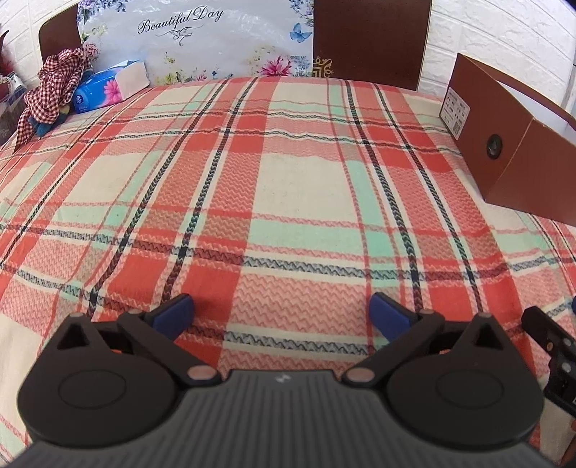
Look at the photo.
- How much distance separates the camera from the plaid tablecloth seen at (288, 173)?
- 0.224 meters
- Which would the camera see as farther away: the tissue pack seen at (108, 88) or pixel (389, 316)?
- The tissue pack seen at (108, 88)
- Out of pixel (424, 76) and pixel (294, 324), which is closer in?
- Pixel (294, 324)
- Is pixel (347, 52) less than 0.52 meters away from where the picture was taken? Return a boolean.
- True
- How much farther from the viewer is pixel (234, 342) than pixel (419, 337)?
- 0.058 meters
